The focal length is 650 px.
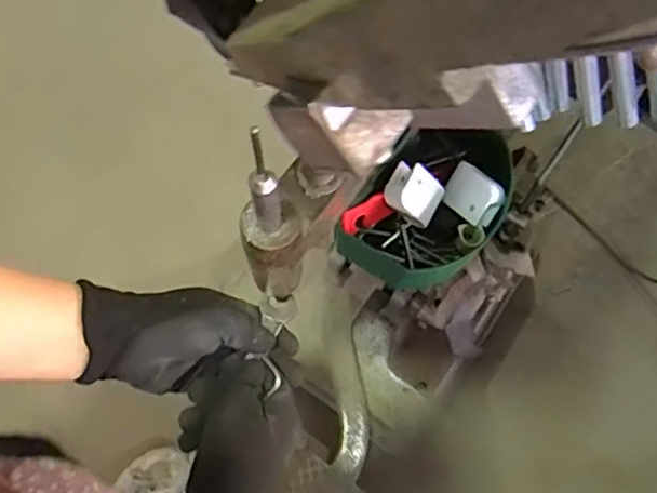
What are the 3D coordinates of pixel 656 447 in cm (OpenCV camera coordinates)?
(66.3, 40.5, 130.9)

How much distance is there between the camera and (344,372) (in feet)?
3.799

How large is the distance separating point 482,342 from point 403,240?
85.3 cm

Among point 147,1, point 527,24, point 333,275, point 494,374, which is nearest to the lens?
point 527,24

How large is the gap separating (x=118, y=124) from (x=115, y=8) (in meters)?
0.341

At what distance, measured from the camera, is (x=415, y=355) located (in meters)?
1.204

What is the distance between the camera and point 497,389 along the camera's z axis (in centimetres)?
131.9

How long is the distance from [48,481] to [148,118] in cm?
148.2

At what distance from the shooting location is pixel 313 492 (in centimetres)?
109.1

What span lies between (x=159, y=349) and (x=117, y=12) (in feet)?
5.827

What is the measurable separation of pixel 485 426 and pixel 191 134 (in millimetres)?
1257

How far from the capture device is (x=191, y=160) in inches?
81.00

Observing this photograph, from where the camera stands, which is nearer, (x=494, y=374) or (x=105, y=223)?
(x=494, y=374)

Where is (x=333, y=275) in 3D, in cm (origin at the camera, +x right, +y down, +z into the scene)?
(0.9, 5.3, 119.7)

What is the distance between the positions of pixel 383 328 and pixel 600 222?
0.566m

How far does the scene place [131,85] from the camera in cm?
200.4

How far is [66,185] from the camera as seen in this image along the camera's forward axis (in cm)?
203.3

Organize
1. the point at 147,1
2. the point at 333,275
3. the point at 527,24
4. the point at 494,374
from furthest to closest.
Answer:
the point at 147,1 > the point at 494,374 > the point at 333,275 > the point at 527,24

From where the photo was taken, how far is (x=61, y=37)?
77.33 inches

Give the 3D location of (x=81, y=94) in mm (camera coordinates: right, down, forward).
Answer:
(-755, -464, 2012)

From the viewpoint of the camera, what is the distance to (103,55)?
198.9 cm

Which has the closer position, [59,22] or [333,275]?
[333,275]

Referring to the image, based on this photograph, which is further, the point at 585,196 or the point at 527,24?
the point at 585,196
